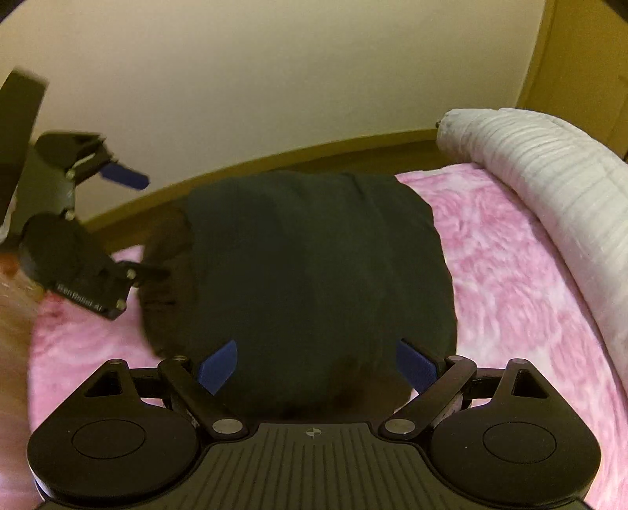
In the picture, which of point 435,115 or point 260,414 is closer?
point 260,414

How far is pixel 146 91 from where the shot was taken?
0.684m

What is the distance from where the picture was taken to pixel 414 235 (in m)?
0.295

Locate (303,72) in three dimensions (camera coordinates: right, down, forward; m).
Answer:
(-0.051, -0.683, 0.811)

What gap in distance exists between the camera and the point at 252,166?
1.067m

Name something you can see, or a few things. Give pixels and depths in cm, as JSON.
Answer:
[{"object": "bed", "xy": [510, 283], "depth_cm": 29.8}, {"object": "rolled white duvet", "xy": [550, 173], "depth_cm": 29.9}, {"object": "wall", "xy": [275, 79], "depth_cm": 80.6}]

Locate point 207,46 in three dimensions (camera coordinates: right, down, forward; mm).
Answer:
(-345, -702, 641)

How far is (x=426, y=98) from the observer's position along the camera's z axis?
3.194ft

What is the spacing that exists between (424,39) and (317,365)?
114.0 cm

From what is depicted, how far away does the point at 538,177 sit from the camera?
31.4 centimetres

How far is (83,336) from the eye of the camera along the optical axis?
0.858ft

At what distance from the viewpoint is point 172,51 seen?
612mm

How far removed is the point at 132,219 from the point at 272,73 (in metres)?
0.812

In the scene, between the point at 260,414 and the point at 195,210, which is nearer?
the point at 260,414

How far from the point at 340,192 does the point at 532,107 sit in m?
1.332

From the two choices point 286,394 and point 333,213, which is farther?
point 333,213

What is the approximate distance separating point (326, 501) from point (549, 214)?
441 millimetres

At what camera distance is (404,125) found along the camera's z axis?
107.0 centimetres
